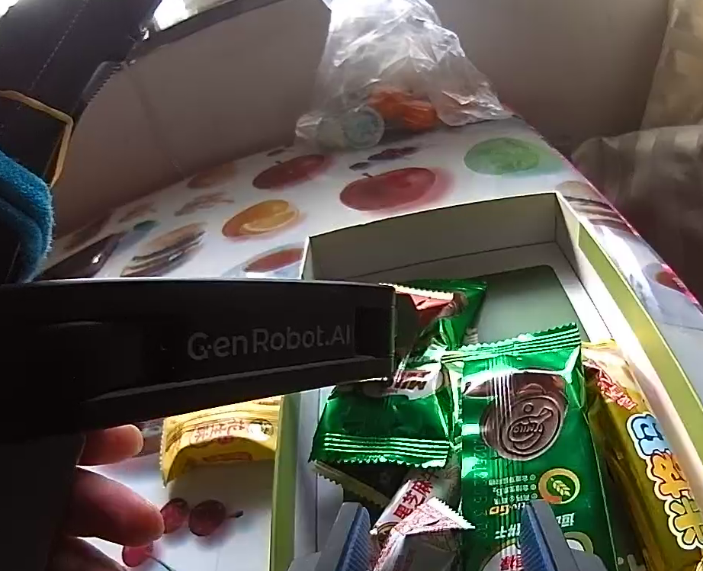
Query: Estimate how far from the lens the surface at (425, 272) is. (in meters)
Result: 0.271 meters.
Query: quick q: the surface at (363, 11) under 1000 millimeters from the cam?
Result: Yes.
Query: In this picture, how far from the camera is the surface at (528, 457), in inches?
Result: 5.0 inches.
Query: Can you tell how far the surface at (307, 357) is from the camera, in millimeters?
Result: 79 millimeters.
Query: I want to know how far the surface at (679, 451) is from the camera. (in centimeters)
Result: 12.9 centimeters.
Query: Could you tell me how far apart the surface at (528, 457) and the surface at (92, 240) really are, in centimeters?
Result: 61.0 centimeters.
